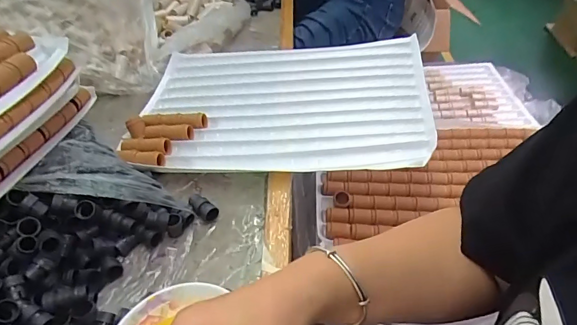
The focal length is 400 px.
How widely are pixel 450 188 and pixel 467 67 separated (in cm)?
55.2

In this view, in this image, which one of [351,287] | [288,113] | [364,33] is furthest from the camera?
[364,33]

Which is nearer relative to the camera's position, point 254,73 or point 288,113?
point 288,113

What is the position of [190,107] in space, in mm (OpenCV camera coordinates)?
(-157, -88, 640)

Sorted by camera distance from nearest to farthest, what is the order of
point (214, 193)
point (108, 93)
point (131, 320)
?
point (131, 320)
point (214, 193)
point (108, 93)

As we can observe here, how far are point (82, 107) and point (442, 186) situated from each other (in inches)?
22.28

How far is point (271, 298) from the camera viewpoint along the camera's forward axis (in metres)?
0.247

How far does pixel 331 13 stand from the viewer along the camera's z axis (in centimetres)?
112.3

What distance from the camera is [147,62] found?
722 mm

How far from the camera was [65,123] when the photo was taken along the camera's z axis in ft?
1.658

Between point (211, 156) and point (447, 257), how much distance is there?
33.9cm

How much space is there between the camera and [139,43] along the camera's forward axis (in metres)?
0.760

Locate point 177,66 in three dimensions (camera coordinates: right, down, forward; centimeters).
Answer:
(-20.5, -17.7, 73.6)

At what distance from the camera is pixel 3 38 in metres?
0.469

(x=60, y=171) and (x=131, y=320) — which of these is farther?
(x=60, y=171)

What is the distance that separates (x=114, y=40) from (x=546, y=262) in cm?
72.3

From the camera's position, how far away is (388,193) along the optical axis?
2.164 ft

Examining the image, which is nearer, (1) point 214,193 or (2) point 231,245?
(2) point 231,245

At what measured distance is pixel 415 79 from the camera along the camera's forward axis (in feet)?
2.001

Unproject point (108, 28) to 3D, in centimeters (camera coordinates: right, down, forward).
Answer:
(-32.7, -24.4, 72.3)

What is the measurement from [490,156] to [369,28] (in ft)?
1.925

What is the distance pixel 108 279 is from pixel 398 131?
38.8cm

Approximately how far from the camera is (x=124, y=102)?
69.1cm
